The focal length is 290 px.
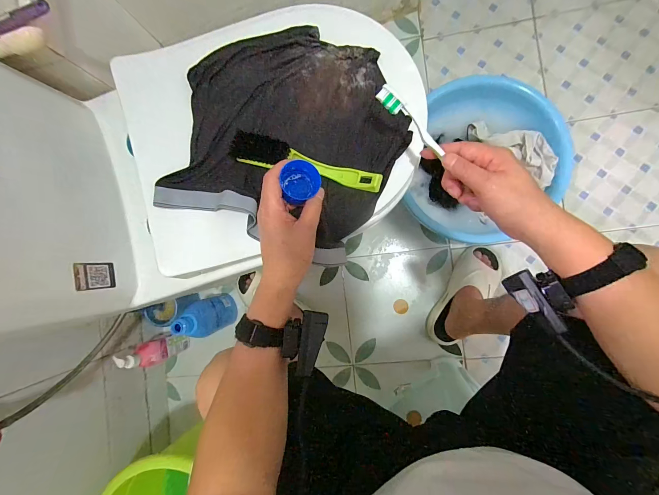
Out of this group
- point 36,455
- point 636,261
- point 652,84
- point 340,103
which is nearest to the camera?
point 636,261

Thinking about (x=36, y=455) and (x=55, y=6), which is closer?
(x=55, y=6)

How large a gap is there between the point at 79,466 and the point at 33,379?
0.23 metres

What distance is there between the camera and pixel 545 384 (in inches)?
16.43

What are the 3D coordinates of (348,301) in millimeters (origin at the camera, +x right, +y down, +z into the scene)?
(55, 153, 824)

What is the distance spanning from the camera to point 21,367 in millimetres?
548

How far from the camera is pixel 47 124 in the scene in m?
0.46

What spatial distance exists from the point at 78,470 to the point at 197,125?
2.551 feet

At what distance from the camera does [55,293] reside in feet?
1.92

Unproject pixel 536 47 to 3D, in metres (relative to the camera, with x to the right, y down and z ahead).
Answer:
(0.548, -0.528, 0.770)

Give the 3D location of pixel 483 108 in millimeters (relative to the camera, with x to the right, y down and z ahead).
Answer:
(366, -331, 691)

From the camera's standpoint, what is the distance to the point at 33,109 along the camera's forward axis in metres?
0.43

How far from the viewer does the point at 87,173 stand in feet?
1.81

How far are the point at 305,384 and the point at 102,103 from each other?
1.889ft

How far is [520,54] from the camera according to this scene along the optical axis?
0.78 meters

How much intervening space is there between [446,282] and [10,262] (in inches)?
35.53

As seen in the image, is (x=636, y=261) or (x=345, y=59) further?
(x=345, y=59)

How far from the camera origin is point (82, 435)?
0.65 metres

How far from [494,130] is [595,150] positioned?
0.29 meters

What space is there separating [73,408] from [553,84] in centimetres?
138.6

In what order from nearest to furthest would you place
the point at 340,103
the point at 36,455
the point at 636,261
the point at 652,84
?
1. the point at 636,261
2. the point at 340,103
3. the point at 36,455
4. the point at 652,84

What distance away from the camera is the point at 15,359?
1.749 ft

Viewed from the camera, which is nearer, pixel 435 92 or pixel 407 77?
pixel 407 77
